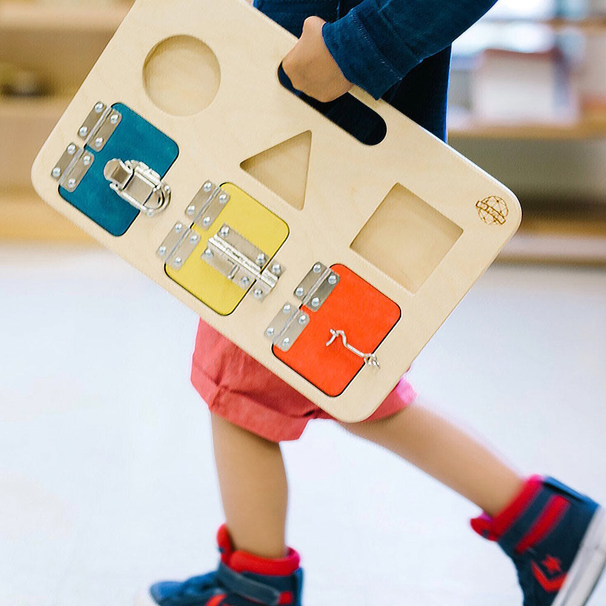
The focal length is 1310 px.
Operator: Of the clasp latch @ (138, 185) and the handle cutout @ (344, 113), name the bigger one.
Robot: the handle cutout
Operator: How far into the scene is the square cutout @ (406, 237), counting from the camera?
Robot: 1185 mm
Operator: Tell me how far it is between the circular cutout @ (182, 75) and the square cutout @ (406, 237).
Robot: 253 mm
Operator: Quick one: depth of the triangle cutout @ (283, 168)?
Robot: 1196 mm
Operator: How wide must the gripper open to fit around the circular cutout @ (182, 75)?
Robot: 74 mm
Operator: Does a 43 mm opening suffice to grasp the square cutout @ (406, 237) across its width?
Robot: no
